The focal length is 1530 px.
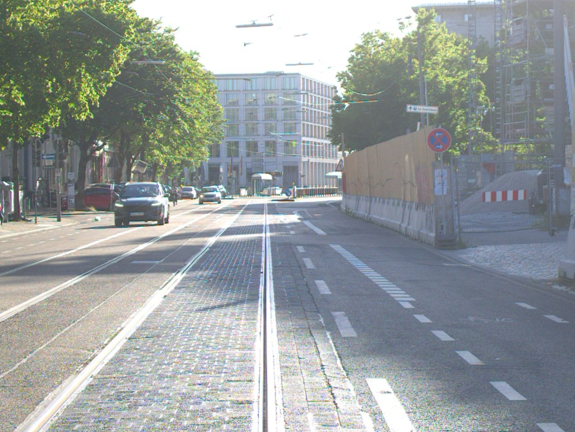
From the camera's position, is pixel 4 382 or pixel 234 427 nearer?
pixel 234 427

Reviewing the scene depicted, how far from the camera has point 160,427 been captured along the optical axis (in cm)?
947

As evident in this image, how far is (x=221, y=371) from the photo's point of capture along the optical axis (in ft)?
39.5

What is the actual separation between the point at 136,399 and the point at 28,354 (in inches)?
112

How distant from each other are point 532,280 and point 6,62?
91.3ft

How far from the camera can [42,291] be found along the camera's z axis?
20920 millimetres

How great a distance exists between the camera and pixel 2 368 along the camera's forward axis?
12347 mm

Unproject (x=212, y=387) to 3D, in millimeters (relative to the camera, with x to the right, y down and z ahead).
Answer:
(-539, 1223, 11060)

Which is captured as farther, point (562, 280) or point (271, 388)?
point (562, 280)

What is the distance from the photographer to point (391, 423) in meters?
9.48

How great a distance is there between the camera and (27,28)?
1859 inches

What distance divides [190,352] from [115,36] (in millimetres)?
39130

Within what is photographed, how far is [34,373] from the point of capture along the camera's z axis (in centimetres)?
1212

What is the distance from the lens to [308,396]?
34.9ft

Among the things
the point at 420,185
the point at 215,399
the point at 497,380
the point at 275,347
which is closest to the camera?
the point at 215,399

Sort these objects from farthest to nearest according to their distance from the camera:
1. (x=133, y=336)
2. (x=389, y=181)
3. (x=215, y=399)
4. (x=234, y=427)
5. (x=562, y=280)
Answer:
1. (x=389, y=181)
2. (x=562, y=280)
3. (x=133, y=336)
4. (x=215, y=399)
5. (x=234, y=427)

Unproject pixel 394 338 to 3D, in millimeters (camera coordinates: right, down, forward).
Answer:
(1005, 1143, 14371)

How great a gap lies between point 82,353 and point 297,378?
2.68 m

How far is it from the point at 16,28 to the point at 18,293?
1125 inches

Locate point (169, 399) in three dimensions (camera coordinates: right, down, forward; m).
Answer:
(-0.82, 1.25, 10.62)

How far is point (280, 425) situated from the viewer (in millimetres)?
9648

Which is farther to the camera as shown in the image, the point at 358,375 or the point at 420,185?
the point at 420,185

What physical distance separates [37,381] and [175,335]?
3335mm
